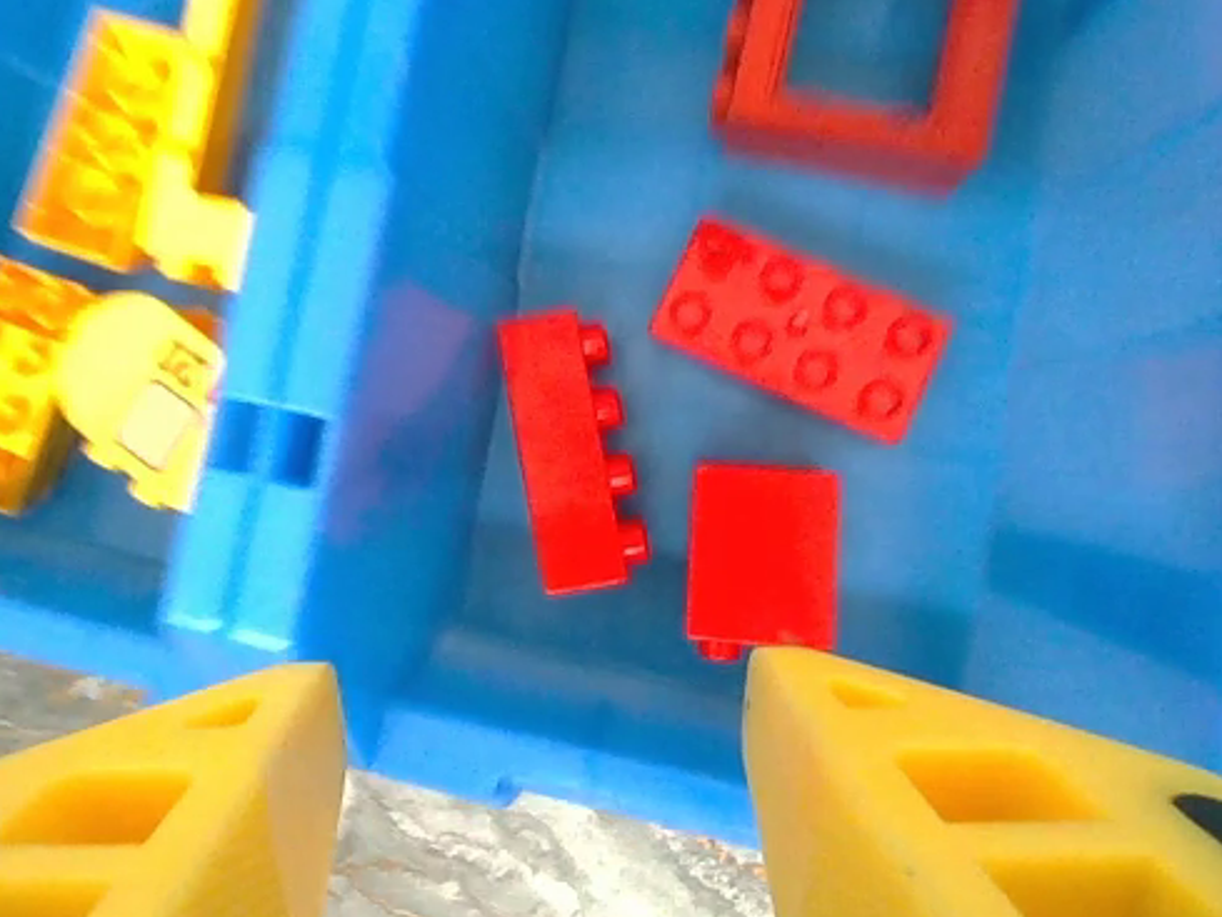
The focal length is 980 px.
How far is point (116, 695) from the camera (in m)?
0.269
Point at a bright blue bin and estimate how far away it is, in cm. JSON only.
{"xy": [1085, 543], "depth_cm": 18.2}
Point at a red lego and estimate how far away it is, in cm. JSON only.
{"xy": [780, 318], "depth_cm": 23.0}
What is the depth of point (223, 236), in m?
0.242
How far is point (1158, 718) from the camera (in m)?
0.147
